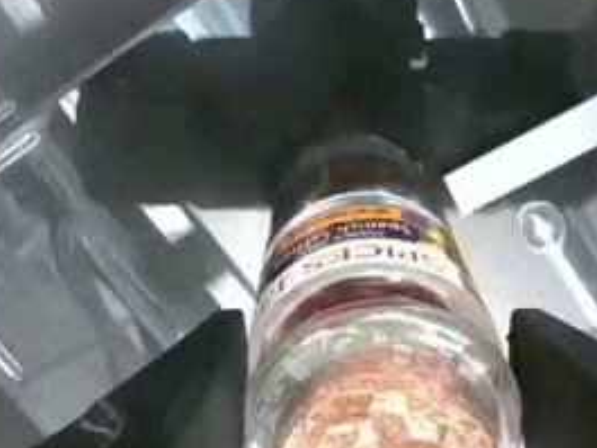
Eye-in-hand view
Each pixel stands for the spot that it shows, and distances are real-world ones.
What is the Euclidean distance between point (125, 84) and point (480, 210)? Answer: Approximately 76 mm.
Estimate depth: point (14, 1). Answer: Approximately 139 mm.
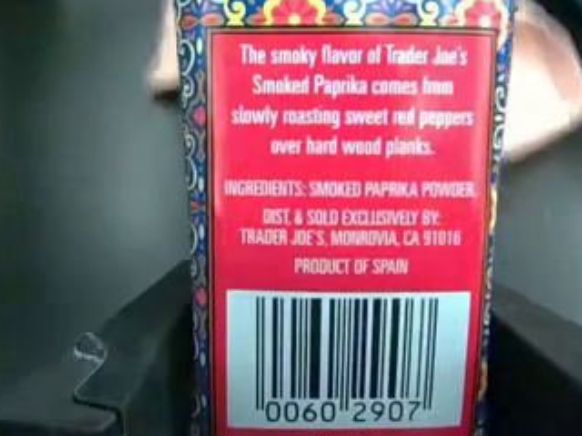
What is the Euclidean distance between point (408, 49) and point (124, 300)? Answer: Approximately 192 mm.
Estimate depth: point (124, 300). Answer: Approximately 235 mm.
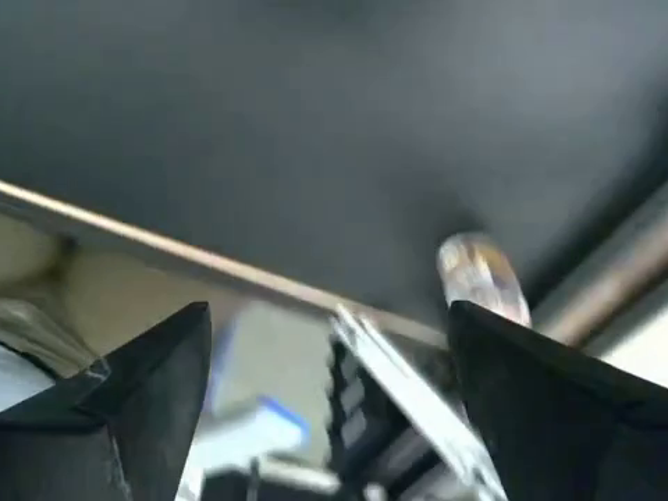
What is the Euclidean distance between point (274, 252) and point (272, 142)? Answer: Approximately 85 mm.
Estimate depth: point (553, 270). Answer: Approximately 318 mm.
